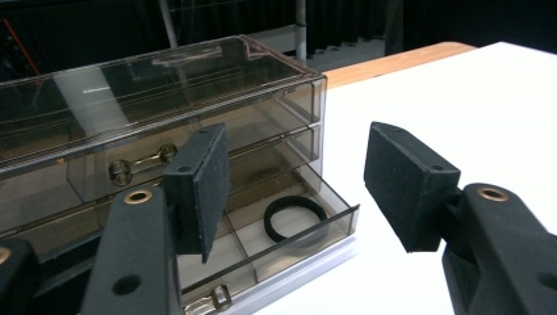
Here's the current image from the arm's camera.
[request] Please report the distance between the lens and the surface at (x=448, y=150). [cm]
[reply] 28.2 centimetres
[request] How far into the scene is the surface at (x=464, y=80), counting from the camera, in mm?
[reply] 416 millimetres
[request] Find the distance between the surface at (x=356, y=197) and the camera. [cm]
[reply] 23.9 centimetres
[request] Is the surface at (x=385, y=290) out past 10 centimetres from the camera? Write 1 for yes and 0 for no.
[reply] 1
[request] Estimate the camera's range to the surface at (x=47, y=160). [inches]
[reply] 5.0 inches
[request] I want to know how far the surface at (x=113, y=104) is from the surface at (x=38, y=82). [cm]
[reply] 5.0 centimetres
